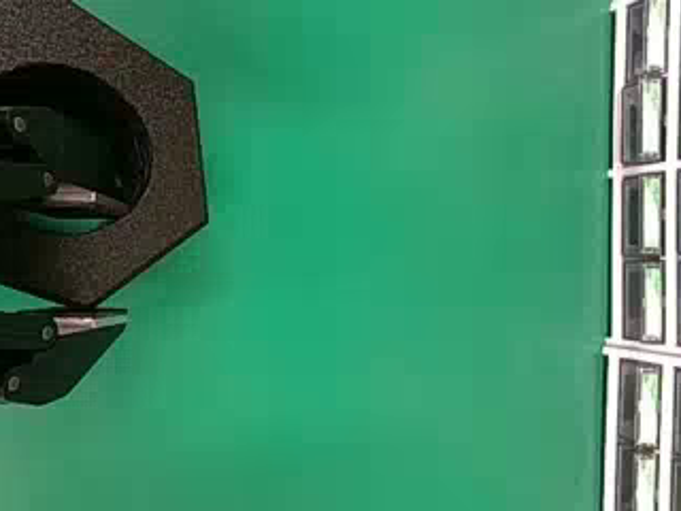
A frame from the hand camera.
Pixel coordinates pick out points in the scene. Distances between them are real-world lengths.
Straight-line distance, pixel (345, 30) to pixel (482, 343)?
Answer: 24.6 cm
Find which of pixel (482, 343) and pixel (569, 431) lies farther from the camera.
Answer: Pixel (569, 431)
Depth check: which is nearer the camera, pixel (345, 30) or pixel (475, 480)?
Answer: Pixel (345, 30)
From the camera's point of view, is pixel (403, 167) or pixel (528, 124) farther away?
Answer: Pixel (528, 124)
How far is pixel (505, 139) from where the picture was taken?
Answer: 37.5 cm
